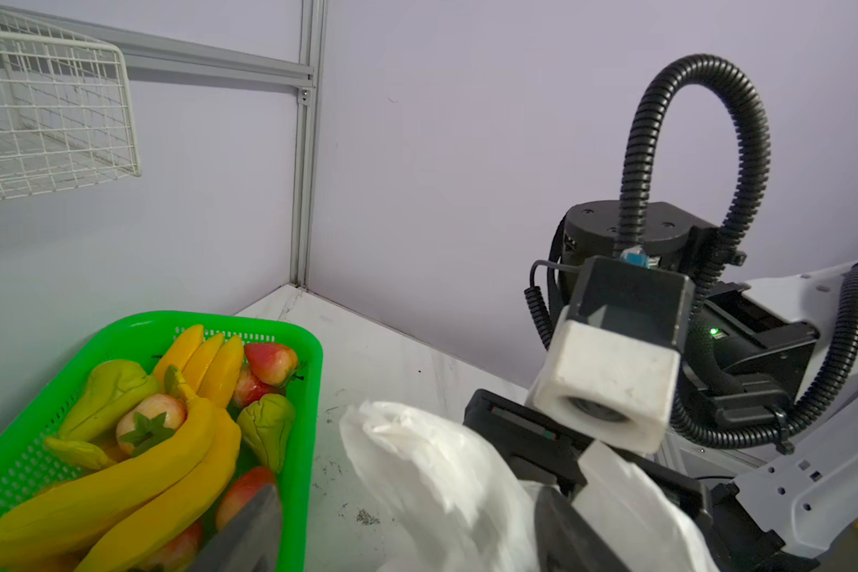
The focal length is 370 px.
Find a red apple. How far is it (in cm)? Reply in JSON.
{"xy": [270, 358], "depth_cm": 48.0}
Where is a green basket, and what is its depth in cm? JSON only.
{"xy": [15, 469], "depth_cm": 31.0}
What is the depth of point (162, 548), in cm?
31.2
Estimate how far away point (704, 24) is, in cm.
46.8
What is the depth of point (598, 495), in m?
0.11
